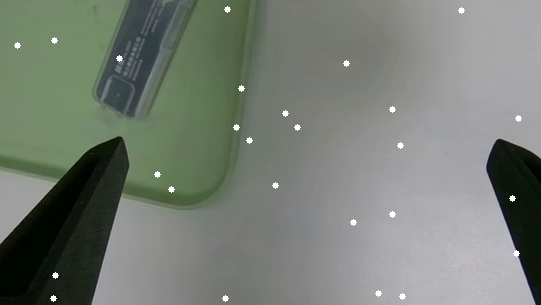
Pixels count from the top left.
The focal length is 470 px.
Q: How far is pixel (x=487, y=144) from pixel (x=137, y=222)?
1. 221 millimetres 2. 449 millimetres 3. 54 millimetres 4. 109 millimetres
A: 1.
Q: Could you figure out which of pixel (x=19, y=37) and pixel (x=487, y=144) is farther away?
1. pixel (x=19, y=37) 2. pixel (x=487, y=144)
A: 1.
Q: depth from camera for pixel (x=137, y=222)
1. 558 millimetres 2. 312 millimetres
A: 2.
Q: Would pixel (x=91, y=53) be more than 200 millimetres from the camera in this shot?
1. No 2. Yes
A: 2.
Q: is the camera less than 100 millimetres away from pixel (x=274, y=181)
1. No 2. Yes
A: 1.
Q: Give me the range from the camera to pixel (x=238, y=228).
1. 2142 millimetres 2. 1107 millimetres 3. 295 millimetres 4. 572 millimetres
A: 3.
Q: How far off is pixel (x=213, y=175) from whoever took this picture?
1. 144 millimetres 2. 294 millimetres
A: 2.
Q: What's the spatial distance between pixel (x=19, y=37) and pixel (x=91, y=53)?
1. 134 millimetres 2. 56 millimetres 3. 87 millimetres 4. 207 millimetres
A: 2.
